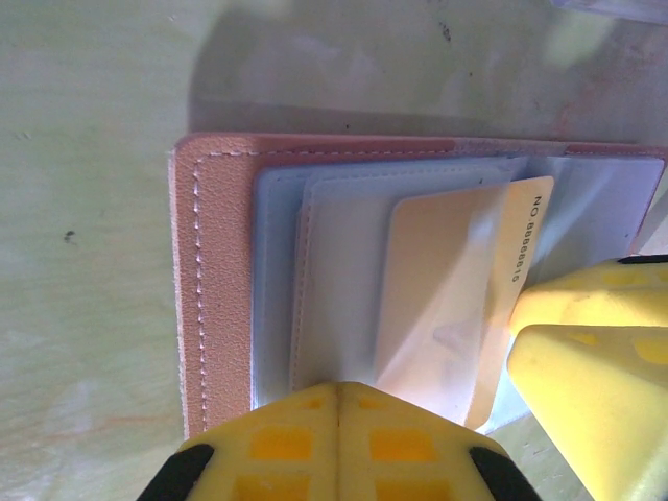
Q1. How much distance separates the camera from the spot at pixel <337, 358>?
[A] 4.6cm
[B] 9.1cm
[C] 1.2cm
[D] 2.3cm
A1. B

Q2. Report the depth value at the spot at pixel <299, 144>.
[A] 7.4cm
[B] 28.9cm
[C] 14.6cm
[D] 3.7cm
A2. A

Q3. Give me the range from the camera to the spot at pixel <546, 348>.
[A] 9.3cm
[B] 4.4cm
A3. A

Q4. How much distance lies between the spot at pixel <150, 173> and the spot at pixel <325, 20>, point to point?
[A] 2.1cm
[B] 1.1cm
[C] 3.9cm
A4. C

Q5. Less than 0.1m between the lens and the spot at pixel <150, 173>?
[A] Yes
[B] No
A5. A

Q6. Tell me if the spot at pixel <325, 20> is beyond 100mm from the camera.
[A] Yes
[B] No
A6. B

